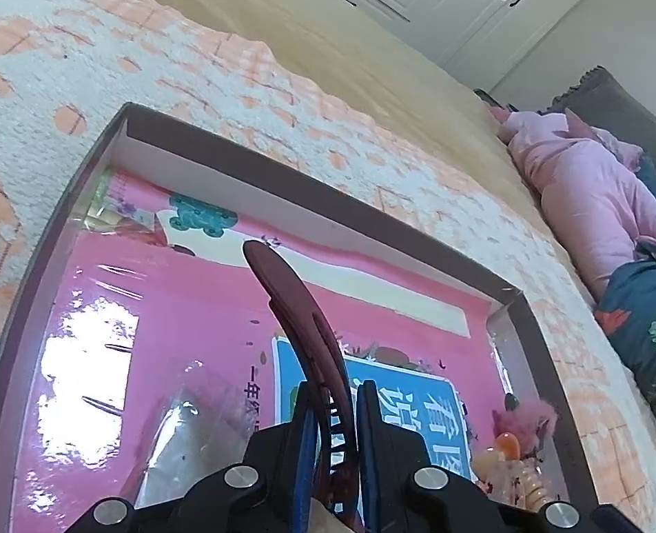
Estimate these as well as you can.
Camera distance of point (34,367)?
Answer:
11 cm
how far is it point (464,24) to point (41,391)
Answer:
286 cm
depth of the dark red curved hair clip at (300,332)
Answer:
10 cm
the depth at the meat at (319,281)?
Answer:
No meat in view, so I can't say.
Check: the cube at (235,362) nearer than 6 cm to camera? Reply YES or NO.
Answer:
I don't see the cube anywhere in the frame.
